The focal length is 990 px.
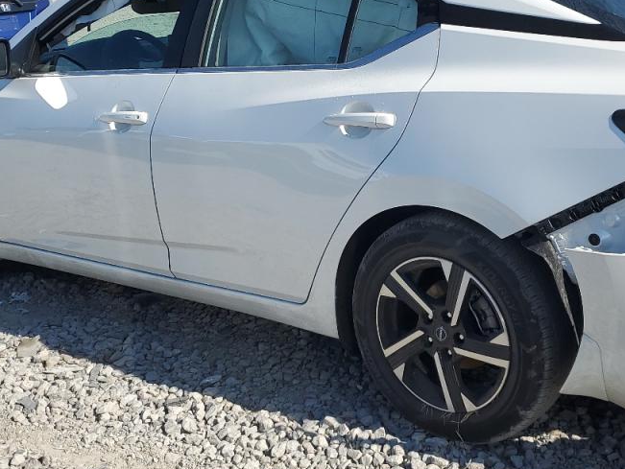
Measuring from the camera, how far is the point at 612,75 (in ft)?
8.95

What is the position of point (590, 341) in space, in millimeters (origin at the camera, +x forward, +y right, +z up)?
(2850, 814, -316)

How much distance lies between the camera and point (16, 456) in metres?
3.60

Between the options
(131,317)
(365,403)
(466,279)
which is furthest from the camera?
(131,317)

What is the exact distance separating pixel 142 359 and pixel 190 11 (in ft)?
4.78

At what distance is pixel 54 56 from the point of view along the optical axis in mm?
4536

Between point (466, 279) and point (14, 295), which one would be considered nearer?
point (466, 279)

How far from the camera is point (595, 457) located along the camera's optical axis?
3.15 m

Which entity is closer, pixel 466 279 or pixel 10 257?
pixel 466 279

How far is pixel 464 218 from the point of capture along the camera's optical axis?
9.96 ft

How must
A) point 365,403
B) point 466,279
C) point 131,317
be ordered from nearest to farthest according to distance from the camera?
1. point 466,279
2. point 365,403
3. point 131,317

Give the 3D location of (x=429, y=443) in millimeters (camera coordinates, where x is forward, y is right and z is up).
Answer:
(3344, 396, -704)

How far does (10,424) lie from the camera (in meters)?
3.86

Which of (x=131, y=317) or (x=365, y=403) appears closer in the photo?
(x=365, y=403)

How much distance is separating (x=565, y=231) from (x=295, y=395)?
1.42 m

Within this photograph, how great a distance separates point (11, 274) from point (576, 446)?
336 cm

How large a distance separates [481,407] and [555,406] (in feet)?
1.64

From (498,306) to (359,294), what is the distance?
56 centimetres

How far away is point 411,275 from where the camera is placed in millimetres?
3195

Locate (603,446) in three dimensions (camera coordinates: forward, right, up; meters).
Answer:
(3.20, 0.95, -0.70)

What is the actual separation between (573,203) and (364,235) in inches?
32.8

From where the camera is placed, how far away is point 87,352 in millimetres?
4409

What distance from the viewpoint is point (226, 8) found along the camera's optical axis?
3852 mm
